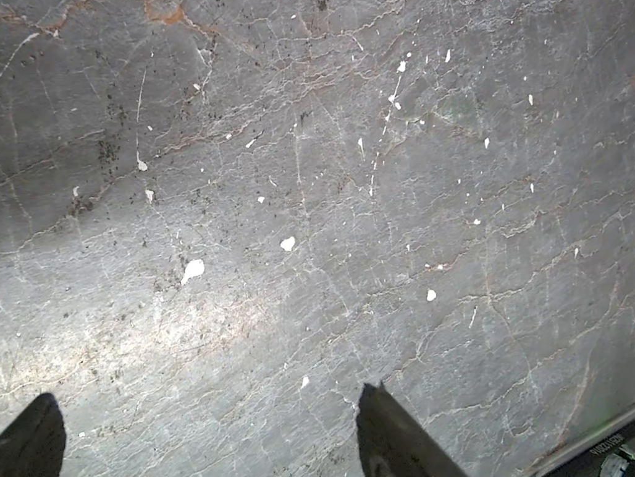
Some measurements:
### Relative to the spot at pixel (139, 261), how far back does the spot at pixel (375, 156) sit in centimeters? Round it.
7

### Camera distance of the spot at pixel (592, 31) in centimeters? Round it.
35

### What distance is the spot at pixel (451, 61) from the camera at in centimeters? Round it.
26

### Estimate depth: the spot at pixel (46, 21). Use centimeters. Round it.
13

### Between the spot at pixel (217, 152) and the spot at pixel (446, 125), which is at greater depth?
spot at pixel (446, 125)

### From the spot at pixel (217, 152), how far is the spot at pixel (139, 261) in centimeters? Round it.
6

